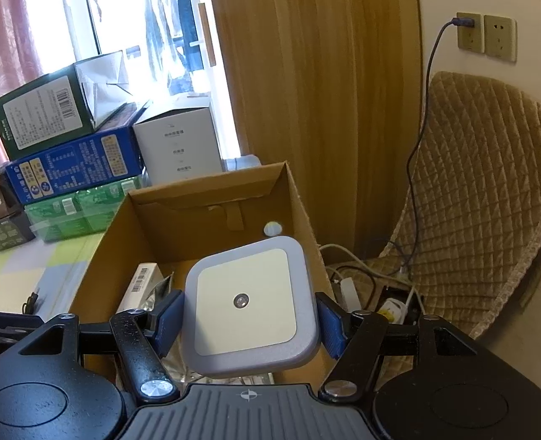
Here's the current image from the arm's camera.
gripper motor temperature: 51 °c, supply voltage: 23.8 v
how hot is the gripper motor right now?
the gripper motor is at 51 °c.
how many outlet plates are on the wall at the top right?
two
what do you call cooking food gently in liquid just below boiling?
simmering
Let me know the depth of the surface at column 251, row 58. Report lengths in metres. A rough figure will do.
0.59 m
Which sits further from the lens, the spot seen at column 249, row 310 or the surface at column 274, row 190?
The surface at column 274, row 190
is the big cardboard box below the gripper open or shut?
open
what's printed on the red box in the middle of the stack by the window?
the box in the middle of that stack is blue, not red, and it has a white label with a barcode.
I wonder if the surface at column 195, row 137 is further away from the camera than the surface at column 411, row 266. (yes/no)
No
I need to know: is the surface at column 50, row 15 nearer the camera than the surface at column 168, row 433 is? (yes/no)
No
